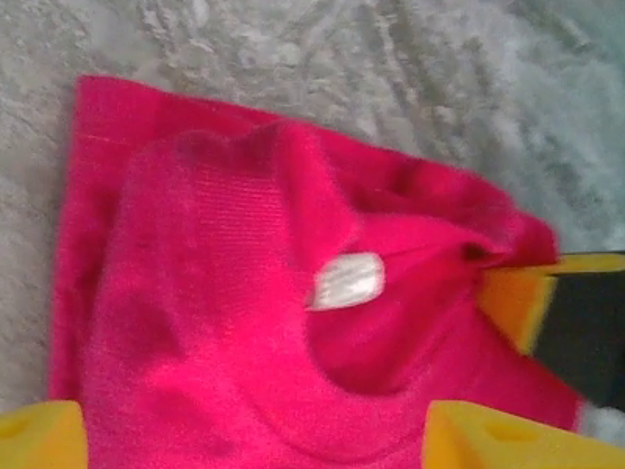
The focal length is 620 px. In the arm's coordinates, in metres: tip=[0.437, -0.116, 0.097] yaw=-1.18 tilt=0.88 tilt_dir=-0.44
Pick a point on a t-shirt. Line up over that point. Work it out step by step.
T-shirt: at (238, 361)
Spot straight below the gripper: (54, 374)
Error right in the picture ≈ 0.028 m
Error up in the picture ≈ 0.005 m
Picture right, in the arm's axes = (cos(yaw), sin(yaw)) = (cos(-1.18), sin(-1.18)) = (0.381, -0.925)
Picture up, in the arm's axes = (-sin(yaw), cos(yaw)) = (0.925, 0.381)
Move = error right × picture right + error up × picture up = 0.028 × (0.381, -0.925) + 0.005 × (0.925, 0.381) = (0.015, -0.024) m
New position = tip + move = (0.437, -0.116) + (0.015, -0.024) = (0.452, -0.140) m
Distance to move = √(0.015² + (-0.024)²) = 0.028 m
Already lined up (within 0.02 m)? 0.028 ≥ 0.02, so no
